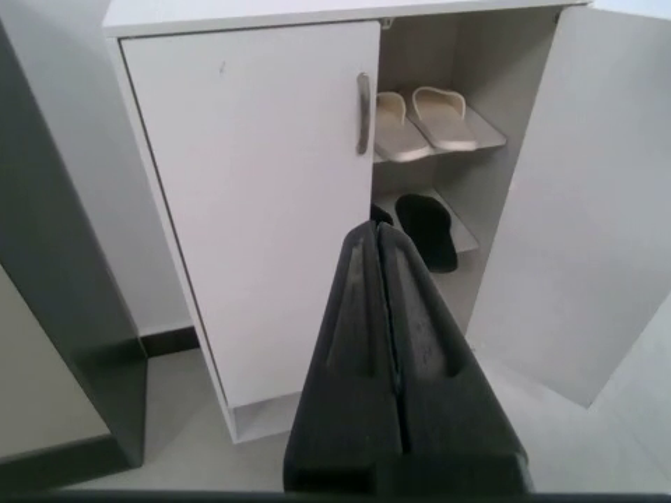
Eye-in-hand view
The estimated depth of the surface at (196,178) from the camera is 484 millimeters.
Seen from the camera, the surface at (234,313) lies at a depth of 621 millimeters.
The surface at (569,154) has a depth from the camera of 571 millimeters.
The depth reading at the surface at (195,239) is 531 millimeters.
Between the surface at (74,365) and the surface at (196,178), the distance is 338 millimeters.
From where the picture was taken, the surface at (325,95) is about 466 millimeters away.
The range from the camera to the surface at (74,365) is 616 millimeters.
